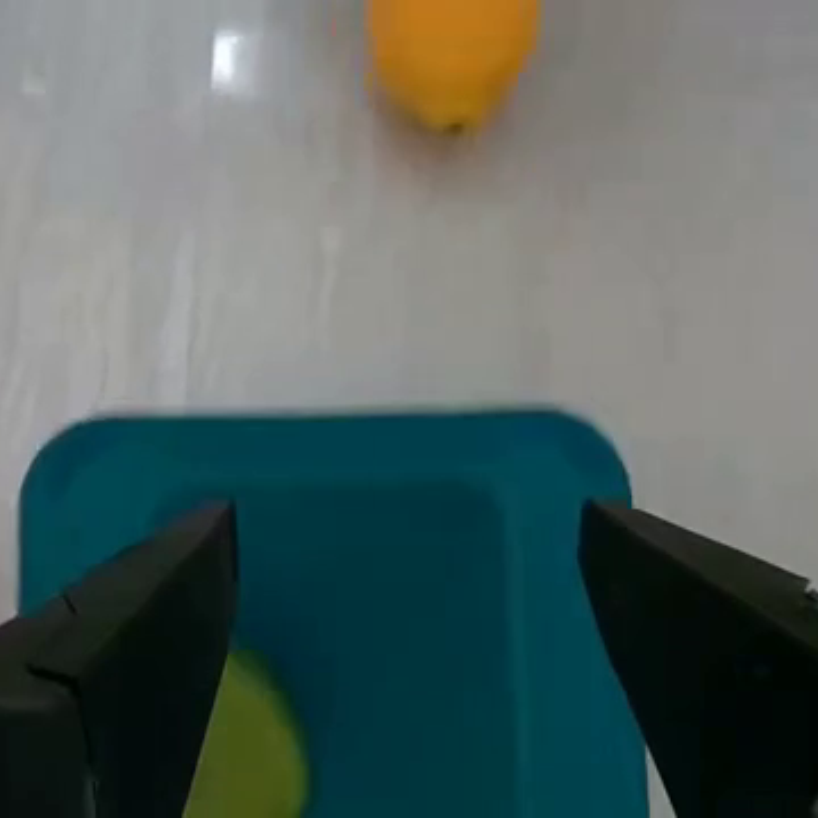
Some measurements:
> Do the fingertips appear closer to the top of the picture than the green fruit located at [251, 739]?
yes
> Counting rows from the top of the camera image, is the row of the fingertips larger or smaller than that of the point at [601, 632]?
smaller
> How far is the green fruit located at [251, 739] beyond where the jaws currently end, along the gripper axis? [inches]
about 1.3 in
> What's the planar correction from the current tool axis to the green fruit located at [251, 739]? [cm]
left by 3.1 cm / down by 6.9 cm
